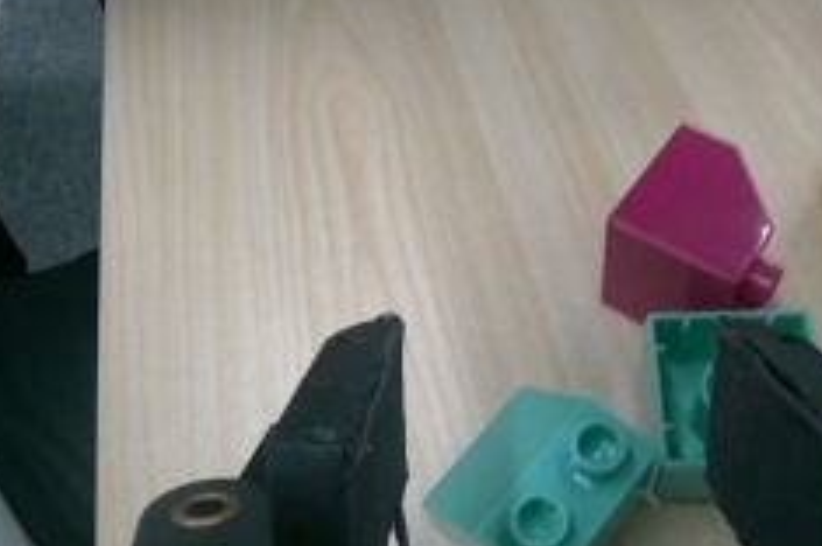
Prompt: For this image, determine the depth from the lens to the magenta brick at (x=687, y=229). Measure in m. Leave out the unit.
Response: 0.150

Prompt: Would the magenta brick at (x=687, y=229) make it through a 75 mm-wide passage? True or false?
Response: true

